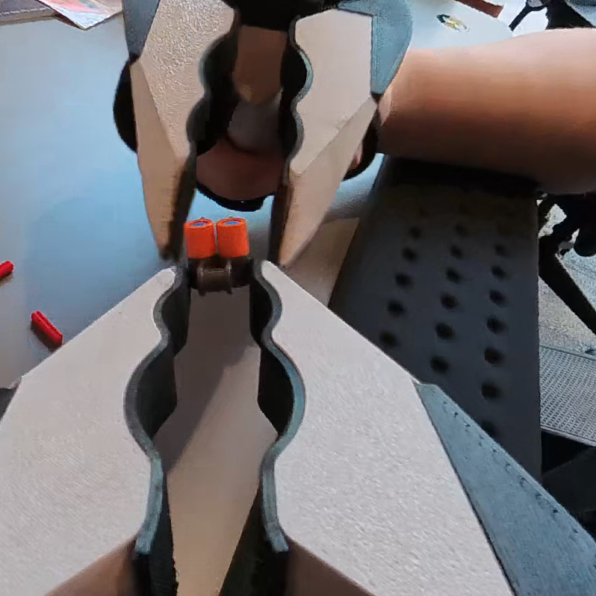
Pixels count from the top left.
Input: Depth estimate for the surface at (371, 68), please. Round it.
Output: 19 centimetres
Input: Let me know the depth of the small grey connector seen at (215, 277). Round it.
Output: 14 centimetres
Input: how far away is the surface at (163, 302) from the camera in this shot
Round it.
Output: 11 centimetres
